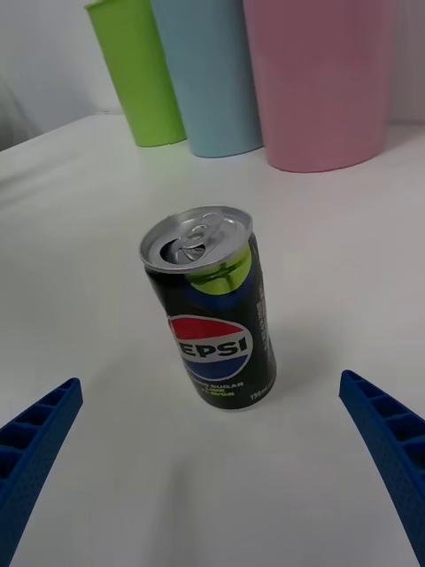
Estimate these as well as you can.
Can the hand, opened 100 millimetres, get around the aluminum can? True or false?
true
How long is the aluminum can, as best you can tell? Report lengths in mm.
111
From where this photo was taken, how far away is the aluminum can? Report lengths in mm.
148
